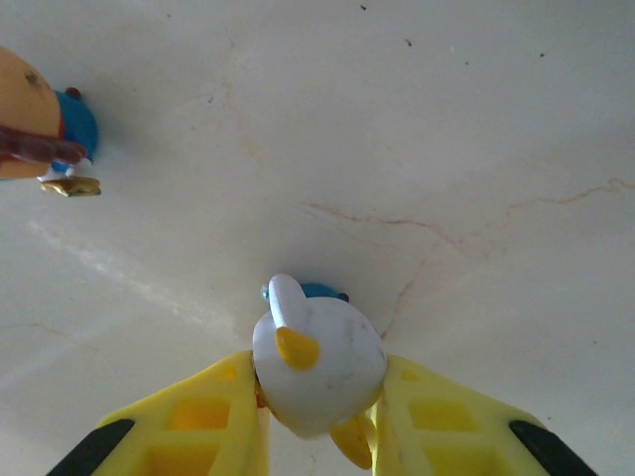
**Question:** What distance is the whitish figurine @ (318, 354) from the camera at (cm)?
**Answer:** Approx. 7.9 centimeters

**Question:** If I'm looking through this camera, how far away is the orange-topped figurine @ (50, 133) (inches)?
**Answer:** Approx. 2.9 inches

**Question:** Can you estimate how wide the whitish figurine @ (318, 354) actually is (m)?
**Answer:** Approx. 0.027 meters

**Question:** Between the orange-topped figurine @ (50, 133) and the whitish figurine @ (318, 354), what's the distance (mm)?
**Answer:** Approx. 68 millimeters

